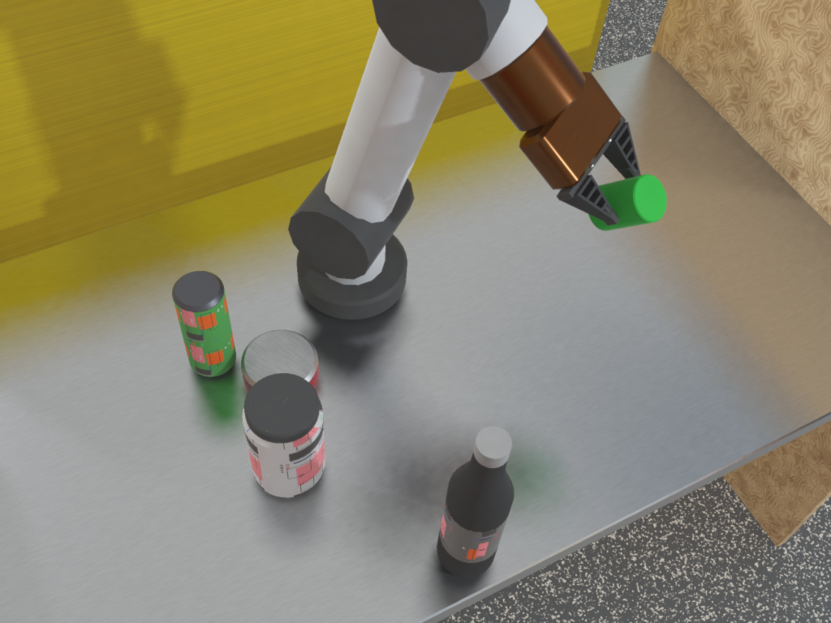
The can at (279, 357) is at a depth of 103.7 centimetres.
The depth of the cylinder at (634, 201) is 82.0 centimetres.
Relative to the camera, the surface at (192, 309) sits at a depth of 95.0 centimetres.
